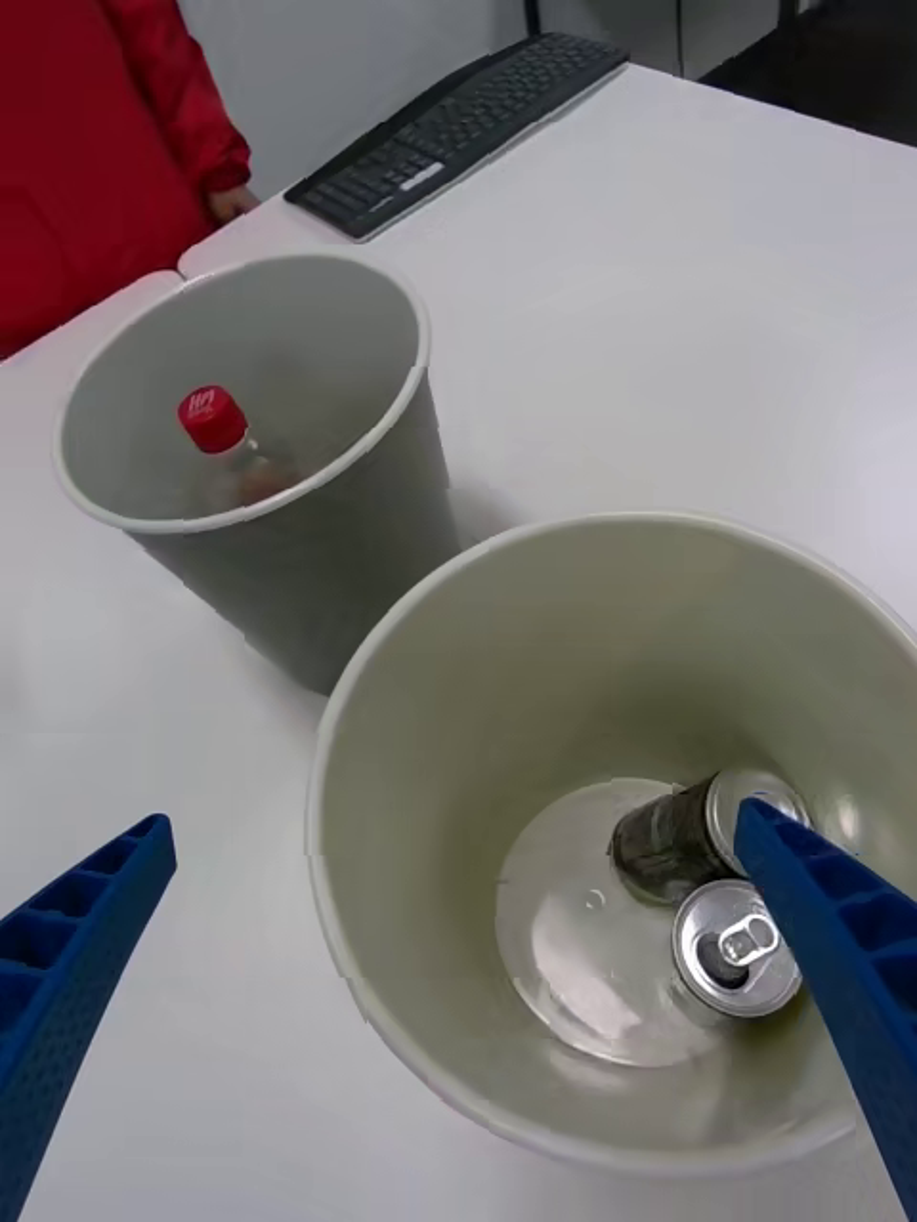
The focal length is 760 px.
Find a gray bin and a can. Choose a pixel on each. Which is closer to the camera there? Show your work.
Gray bin: at (342, 367), depth ≈ 47.4 cm
Can: at (725, 948), depth ≈ 33.0 cm
Depths: 33.0 < 47.4
Closer to the camera: can
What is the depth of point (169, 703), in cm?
56.3
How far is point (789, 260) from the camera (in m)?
0.673
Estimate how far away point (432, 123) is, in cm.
93.3
